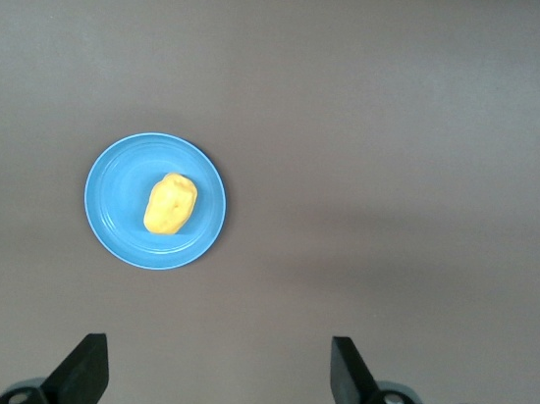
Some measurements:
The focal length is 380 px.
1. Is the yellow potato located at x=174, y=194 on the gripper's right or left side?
left
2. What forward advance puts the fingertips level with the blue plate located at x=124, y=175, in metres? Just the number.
0.391
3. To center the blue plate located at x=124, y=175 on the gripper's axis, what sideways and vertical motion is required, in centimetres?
16.3 left and 5.9 up
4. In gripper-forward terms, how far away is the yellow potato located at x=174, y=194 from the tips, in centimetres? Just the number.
34.8
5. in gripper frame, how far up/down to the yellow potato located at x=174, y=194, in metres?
0.034 up
